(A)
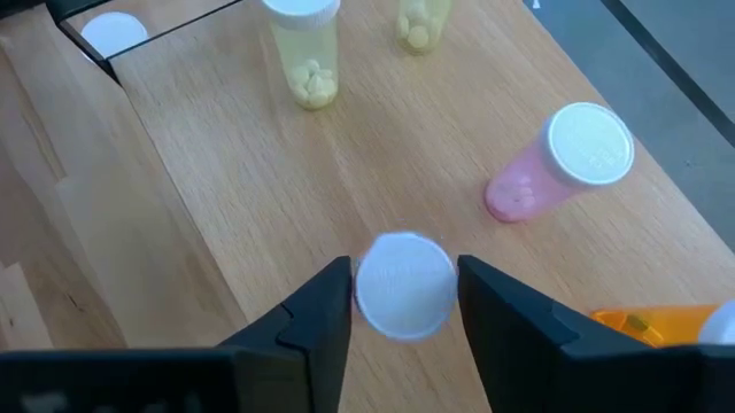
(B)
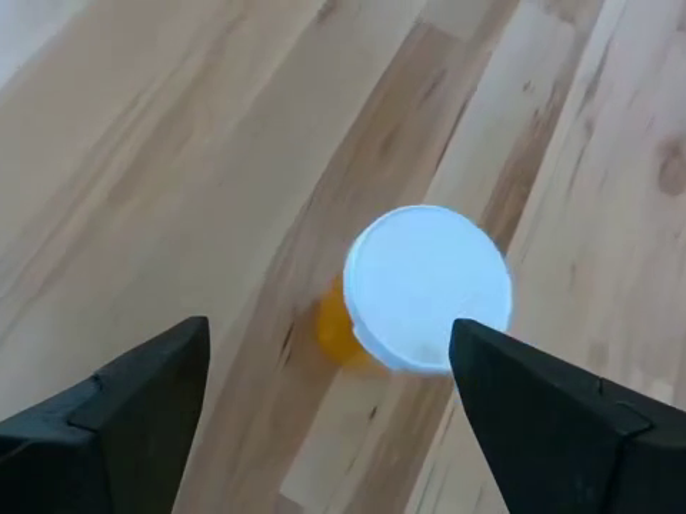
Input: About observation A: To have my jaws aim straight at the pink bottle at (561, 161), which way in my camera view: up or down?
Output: Up
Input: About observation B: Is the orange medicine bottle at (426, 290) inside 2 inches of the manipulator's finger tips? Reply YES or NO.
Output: YES
